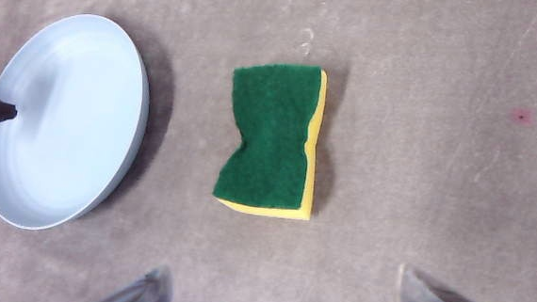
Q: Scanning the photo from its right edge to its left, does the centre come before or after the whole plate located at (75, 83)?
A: Before.
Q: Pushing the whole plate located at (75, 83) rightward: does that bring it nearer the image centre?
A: Yes.
